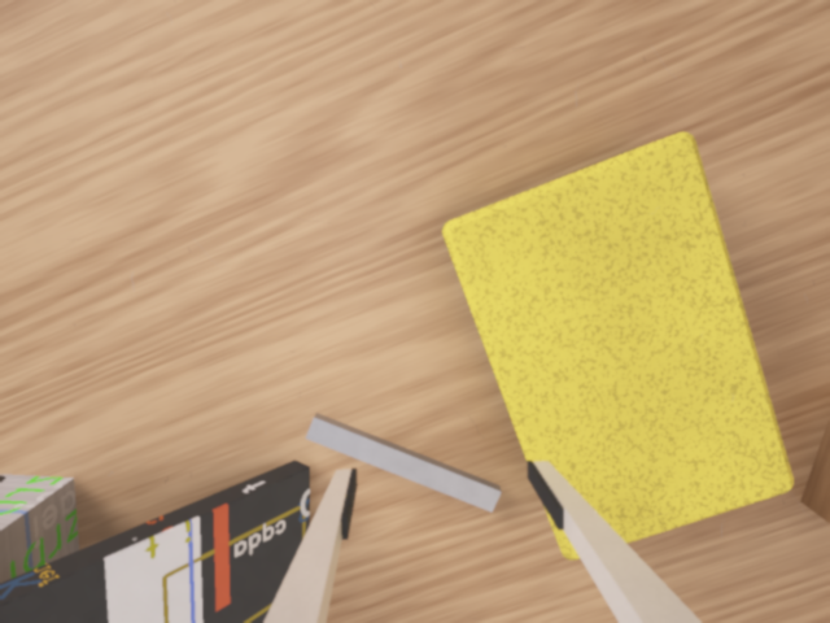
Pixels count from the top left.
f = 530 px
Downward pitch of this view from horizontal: 80°
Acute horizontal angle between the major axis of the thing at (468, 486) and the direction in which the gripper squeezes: 24°
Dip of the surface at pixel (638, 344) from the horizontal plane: 0°
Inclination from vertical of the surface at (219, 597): 36°
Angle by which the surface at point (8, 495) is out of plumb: 0°
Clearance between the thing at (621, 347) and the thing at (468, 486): 12 mm
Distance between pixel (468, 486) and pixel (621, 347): 75 mm
